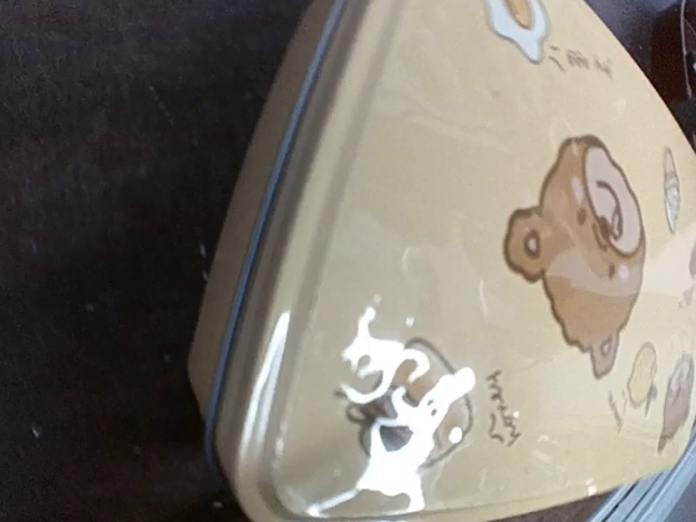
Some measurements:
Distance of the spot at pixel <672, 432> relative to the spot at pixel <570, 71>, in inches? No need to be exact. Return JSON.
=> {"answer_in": 5}
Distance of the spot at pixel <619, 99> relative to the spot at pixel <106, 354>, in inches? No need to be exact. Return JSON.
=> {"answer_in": 5}
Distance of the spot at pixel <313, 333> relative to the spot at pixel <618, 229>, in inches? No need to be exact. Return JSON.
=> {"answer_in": 3}
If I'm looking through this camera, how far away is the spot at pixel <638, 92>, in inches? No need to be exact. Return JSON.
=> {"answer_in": 3}
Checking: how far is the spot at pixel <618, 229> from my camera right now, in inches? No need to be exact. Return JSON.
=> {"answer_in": 3}
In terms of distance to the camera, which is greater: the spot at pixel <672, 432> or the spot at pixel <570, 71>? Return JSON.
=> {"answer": "spot at pixel <672, 432>"}
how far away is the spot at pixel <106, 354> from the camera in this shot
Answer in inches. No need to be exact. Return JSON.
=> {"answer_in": 3}
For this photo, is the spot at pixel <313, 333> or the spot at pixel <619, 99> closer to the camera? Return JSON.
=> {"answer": "spot at pixel <313, 333>"}
